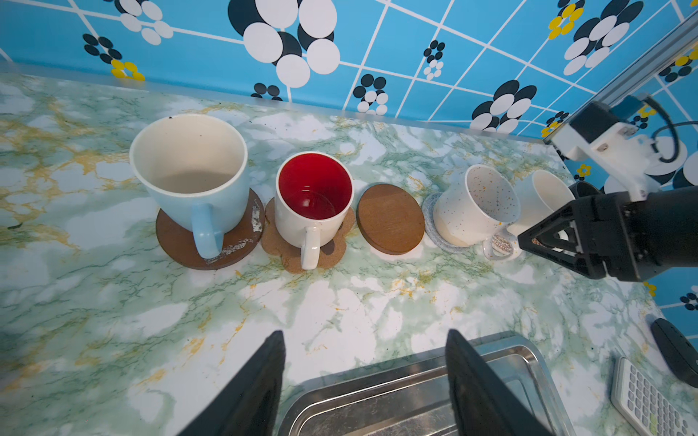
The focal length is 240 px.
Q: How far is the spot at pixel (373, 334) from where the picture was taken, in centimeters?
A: 29.8
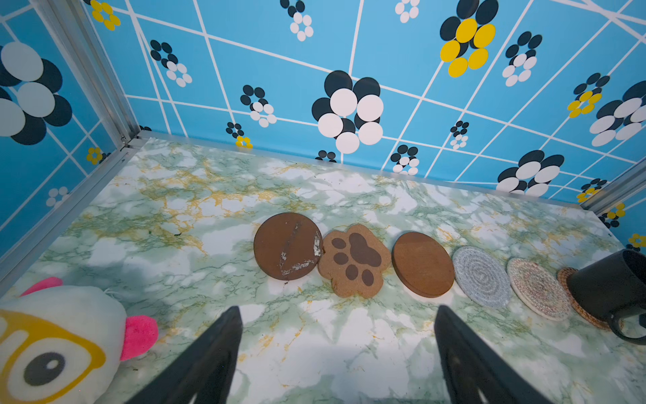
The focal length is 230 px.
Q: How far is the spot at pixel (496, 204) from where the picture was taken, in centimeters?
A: 55.4
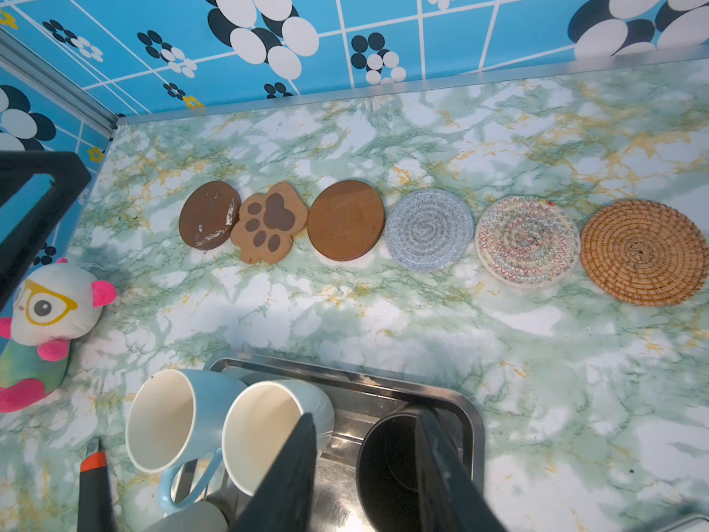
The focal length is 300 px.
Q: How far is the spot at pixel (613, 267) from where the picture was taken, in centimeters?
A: 30.7
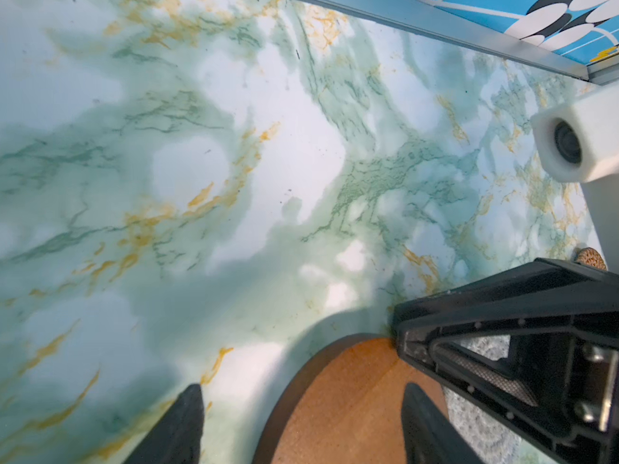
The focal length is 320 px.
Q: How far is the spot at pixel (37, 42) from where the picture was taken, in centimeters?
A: 8.8
